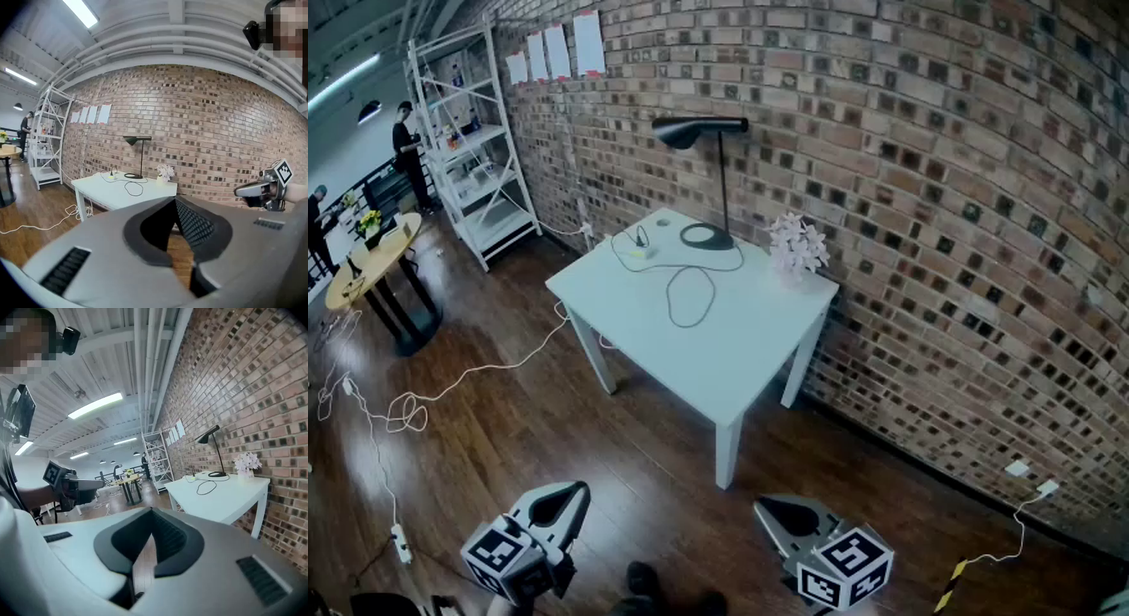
[INFO] the spot at (x=214, y=177) distance from viewpoint (metres): 0.850
[INFO] the lamp near (x=130, y=139) z-depth (metres): 0.972
[INFO] depth to the spot at (x=139, y=155) (metres): 1.088
[INFO] farther from camera (the spot at (x=252, y=144) vs the spot at (x=160, y=78)): spot at (x=160, y=78)
[INFO] which nearer the spot at (x=186, y=107) or the spot at (x=124, y=96): spot at (x=186, y=107)
